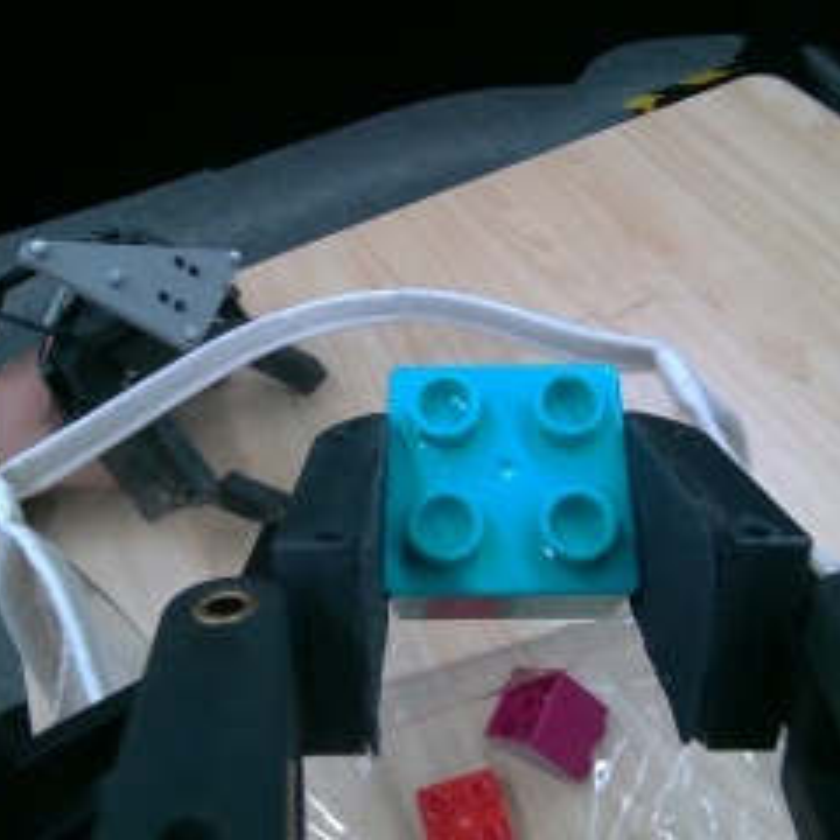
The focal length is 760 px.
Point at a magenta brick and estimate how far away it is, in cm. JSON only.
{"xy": [547, 726], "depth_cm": 28.7}
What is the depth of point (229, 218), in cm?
144.4
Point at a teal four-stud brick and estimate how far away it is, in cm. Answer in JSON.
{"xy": [509, 544], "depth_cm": 9.6}
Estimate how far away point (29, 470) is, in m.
0.181
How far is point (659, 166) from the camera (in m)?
0.518
